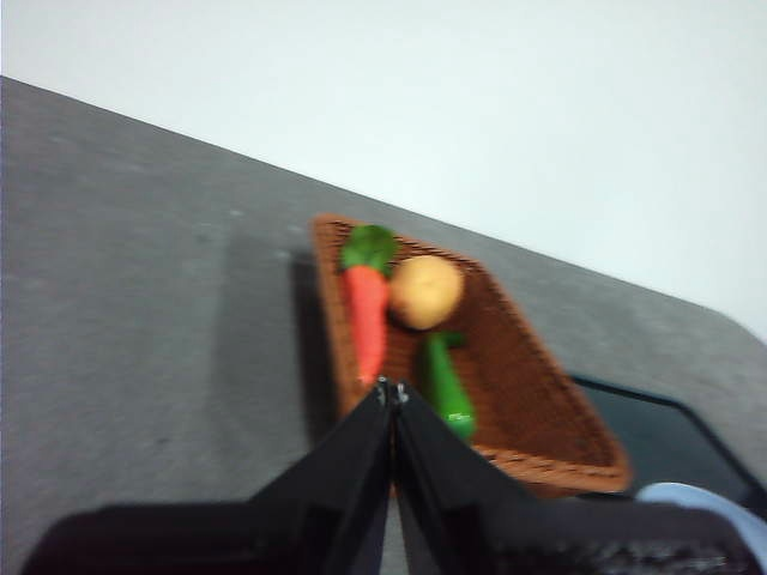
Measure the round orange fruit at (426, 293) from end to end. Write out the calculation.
Real size ≈ 6.7 cm
Edges: (426, 255), (426, 328)
Size in the image = 328 − 255 = 73 px
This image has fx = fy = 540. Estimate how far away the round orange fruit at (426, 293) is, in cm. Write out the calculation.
Distance from the camera = focal length × real size ÷ size in the image = 540 × 6.7 ÷ 73 = 49.6 cm
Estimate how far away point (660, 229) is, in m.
0.98
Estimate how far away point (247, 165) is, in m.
0.70
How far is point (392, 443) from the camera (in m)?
0.12
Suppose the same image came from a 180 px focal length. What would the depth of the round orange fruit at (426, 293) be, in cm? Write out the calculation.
Distance from the camera = focal length × real size ÷ size in the image = 180 × 6.7 ÷ 73 = 16.5 cm
